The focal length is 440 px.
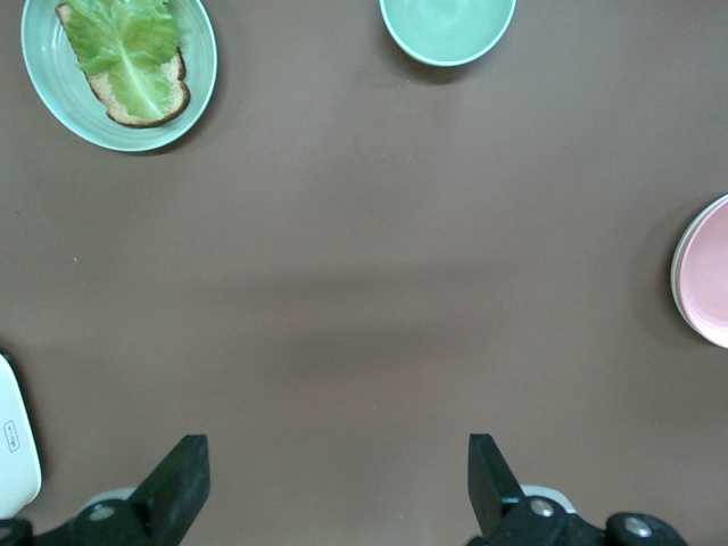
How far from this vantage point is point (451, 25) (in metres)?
0.470

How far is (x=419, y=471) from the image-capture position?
1.954 feet

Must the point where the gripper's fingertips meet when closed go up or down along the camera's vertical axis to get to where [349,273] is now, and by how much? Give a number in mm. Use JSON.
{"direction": "up", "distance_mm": 68}

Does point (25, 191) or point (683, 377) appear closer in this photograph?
point (25, 191)

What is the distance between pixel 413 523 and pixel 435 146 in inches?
19.98

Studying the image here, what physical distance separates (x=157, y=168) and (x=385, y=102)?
272mm

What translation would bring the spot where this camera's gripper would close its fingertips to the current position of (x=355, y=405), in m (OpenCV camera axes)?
(-0.005, 0.103, 0.408)

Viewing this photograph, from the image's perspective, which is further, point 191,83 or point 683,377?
point 683,377

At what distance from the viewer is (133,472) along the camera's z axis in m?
0.589

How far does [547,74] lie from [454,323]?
0.307m

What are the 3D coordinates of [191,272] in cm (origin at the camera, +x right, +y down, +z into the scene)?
(-21.3, -0.7, 53.2)

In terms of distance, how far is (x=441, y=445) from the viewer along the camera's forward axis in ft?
1.927

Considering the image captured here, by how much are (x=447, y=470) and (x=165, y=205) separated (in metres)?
0.496

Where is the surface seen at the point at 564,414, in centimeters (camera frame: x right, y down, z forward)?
(26.2, 18.1, 58.2)

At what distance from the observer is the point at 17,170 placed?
0.503m

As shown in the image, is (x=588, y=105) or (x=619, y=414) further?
(x=619, y=414)

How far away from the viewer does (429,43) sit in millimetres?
468

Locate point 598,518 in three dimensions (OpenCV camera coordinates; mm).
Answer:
(325, 338, 614)

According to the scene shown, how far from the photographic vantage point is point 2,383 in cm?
52.5

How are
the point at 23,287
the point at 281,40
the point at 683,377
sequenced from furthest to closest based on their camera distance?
1. the point at 683,377
2. the point at 23,287
3. the point at 281,40

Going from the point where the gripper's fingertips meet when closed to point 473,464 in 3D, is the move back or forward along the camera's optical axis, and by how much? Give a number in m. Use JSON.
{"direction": "back", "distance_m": 0.023}

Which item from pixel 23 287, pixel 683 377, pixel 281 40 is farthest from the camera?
pixel 683 377

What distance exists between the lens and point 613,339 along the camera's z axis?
0.560 metres

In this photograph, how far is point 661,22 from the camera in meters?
0.483

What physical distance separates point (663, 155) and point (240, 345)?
55.7cm

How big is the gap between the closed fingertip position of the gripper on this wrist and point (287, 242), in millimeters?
386

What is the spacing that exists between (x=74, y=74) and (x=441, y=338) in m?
0.514
